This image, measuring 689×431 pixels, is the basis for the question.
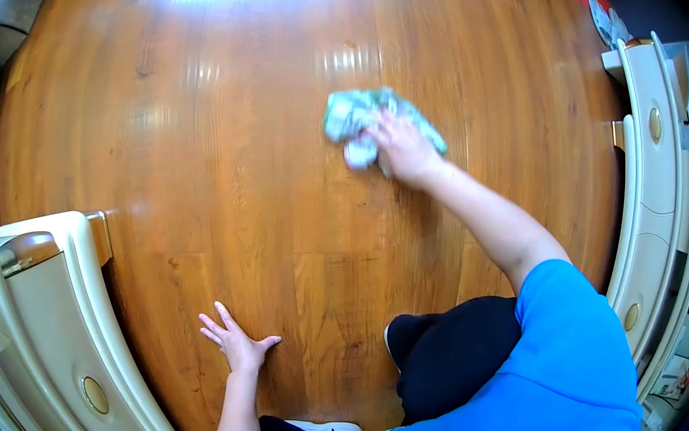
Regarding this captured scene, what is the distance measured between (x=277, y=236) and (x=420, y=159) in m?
0.271

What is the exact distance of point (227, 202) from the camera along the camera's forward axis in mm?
433

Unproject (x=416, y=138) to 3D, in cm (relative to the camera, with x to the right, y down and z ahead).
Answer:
(11.7, -12.4, 40.8)

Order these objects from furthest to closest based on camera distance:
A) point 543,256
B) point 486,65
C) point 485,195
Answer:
1. point 486,65
2. point 485,195
3. point 543,256

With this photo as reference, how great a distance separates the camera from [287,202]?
44.6 cm

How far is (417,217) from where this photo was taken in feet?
1.575

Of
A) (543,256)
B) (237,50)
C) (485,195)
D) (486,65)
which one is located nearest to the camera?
(543,256)

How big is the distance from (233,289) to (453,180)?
424 millimetres

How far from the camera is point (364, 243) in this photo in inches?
18.63

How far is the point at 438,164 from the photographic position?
38.0 cm

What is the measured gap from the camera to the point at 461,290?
1.719 ft

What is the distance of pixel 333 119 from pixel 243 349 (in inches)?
16.46

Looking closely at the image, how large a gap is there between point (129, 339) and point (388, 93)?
2.622 feet

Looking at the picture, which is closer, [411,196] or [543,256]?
[543,256]

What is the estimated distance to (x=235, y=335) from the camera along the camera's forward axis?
1.376 ft

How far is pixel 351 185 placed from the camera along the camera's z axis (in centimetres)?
45.4

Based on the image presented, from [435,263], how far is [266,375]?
0.435 meters

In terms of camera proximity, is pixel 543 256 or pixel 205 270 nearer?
pixel 543 256

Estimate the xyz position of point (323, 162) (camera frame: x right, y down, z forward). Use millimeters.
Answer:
(-34, -89, 442)

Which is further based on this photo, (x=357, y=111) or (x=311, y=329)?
(x=311, y=329)

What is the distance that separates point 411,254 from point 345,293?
0.145 m

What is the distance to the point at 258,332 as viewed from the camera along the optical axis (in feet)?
1.570

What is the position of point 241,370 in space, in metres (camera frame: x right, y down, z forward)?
(-0.172, 0.265, 0.374)
